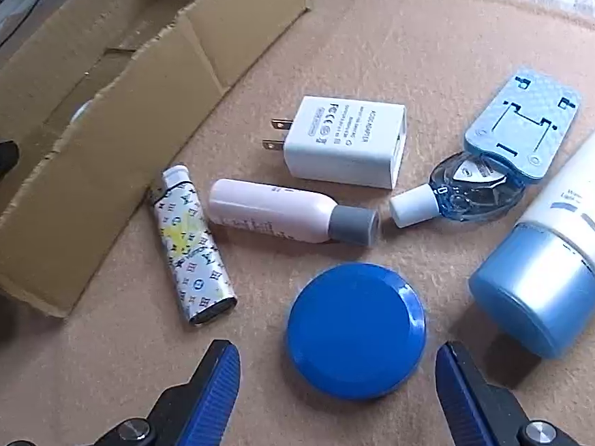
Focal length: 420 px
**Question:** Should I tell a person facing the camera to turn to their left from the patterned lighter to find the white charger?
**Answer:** yes

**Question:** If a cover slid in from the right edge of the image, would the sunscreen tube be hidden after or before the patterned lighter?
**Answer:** before

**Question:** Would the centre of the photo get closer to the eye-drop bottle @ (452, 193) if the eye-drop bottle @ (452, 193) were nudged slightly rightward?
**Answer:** no

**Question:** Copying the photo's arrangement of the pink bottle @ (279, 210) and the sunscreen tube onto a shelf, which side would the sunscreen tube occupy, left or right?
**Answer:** right

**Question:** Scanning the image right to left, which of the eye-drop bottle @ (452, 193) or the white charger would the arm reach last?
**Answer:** the white charger

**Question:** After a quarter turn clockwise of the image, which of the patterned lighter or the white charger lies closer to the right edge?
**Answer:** the white charger

